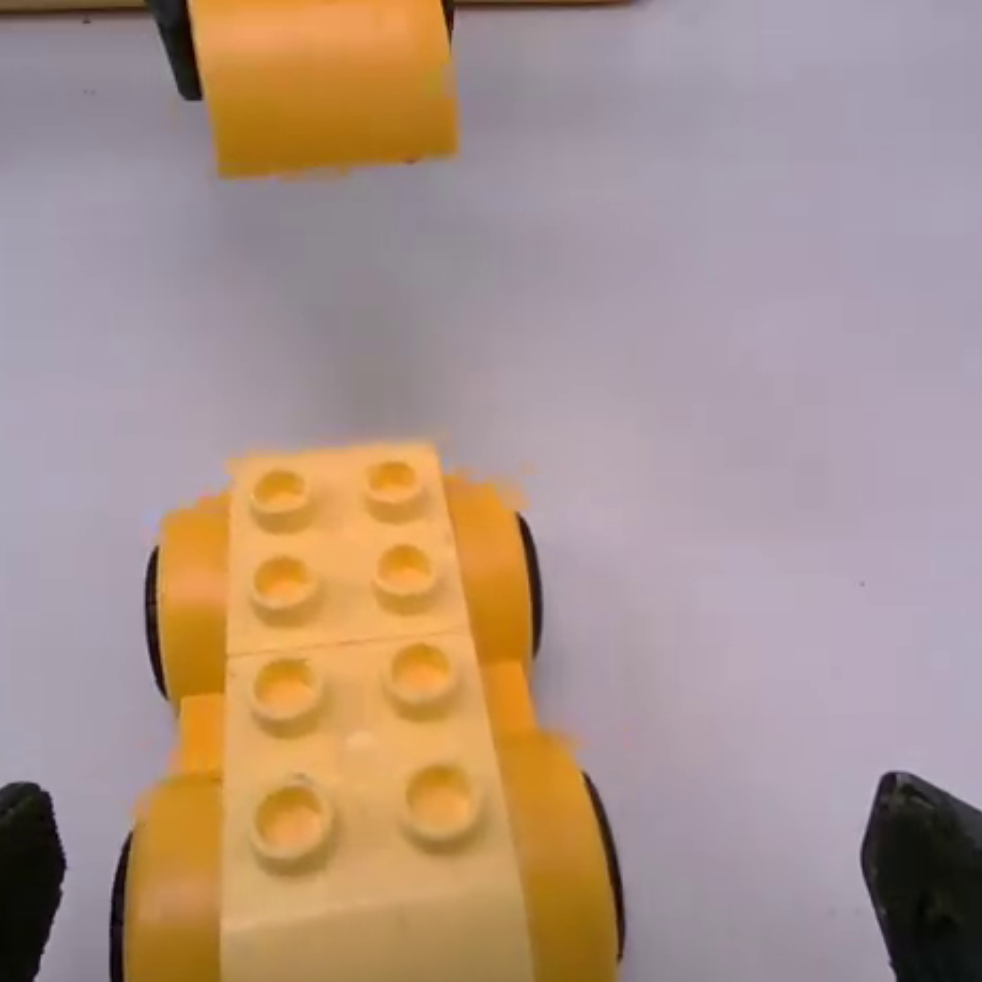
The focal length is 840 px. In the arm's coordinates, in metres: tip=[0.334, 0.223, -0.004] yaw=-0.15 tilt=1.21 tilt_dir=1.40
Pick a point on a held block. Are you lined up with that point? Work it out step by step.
Held block: at (328, 84)
Going straight down, the gripper lands at: (460, 826)
Error right in the image ≈ -0.020 m
Error up in the image ≈ 0.078 m
Image right, in the arm's axes = (cos(yaw), sin(yaw)) = (cos(-0.15), sin(-0.15)) = (0.989, -0.149)
Image up, in the arm's axes = (-sin(yaw), cos(yaw)) = (0.149, 0.989)
Move = error right · image right + error up · image up = -0.020 · (0.989, -0.149) + 0.078 · (0.149, 0.989) = (-0.008, 0.080) m
New position = tip + move = (0.334, 0.223) + (-0.008, 0.080) = (0.326, 0.303) m
Distance to move = √((-0.008)² + 0.080²) = 0.080 m
Lined up (within 0.02 m)? 0.080 ≥ 0.02, so no
